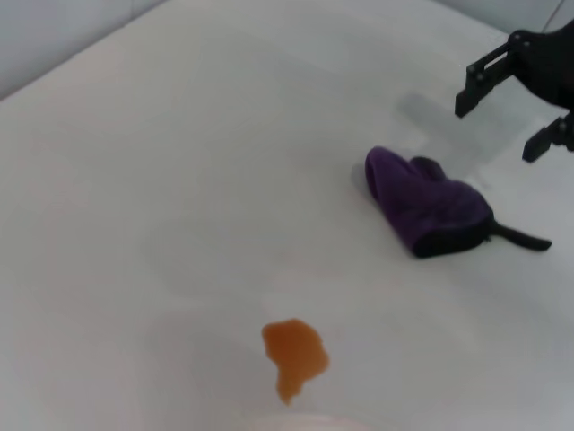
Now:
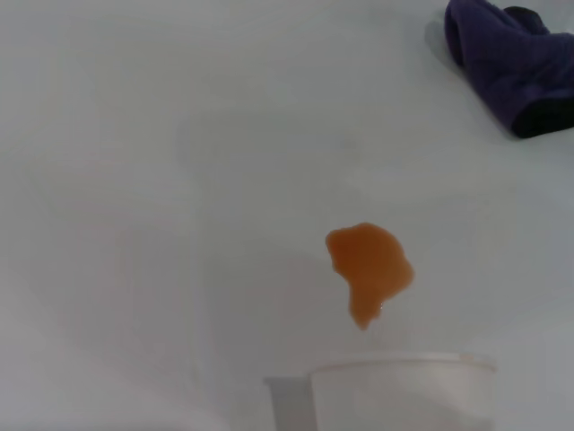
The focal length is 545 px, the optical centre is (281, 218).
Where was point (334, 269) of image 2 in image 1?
[266, 355]
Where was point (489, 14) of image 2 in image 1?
[397, 164]
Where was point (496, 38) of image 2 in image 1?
[401, 182]
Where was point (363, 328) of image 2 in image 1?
[287, 403]
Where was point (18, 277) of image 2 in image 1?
[13, 349]
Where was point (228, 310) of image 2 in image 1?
[179, 384]
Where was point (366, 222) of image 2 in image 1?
[295, 317]
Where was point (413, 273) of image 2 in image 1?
[328, 360]
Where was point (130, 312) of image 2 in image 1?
[100, 382]
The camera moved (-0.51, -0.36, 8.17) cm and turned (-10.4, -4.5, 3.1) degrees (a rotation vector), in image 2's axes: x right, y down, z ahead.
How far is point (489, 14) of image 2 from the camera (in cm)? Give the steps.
Match in image 1: (397, 164)
Lens distortion: small
Without the rotation = (397, 164) rotated by (10.4, 4.5, -3.1) degrees = (442, 51)
Parallax in x = 442 - 489 = -47 px
Pixels from centre = 442 - 281 = 161 px
Depth = (focal length · move right - pixels from centre · move ahead) / parallax = (545 · (-0.51) - 161 · 8.17) / (-47) = (-277.95 - 1315.37) / (-47) = -1593.32 / (-47) = 33.9 cm
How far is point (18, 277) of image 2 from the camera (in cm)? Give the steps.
Match in image 1: (13, 349)
Lens distortion: small
Without the rotation = (13, 349) rotated by (10.4, 4.5, -3.1) degrees = (75, 257)
Parallax in x = 75 - 18 = 57 px
Pixels from centre = 75 - 281 = -206 px
Depth = (focal length · move right - pixels from centre · move ahead) / parallax = (545 · (-0.51) - (-206) · 8.17) / 57 = (-277.95 - (-1683.02)) / 57 = 1405.07 / 57 = 24.7 cm
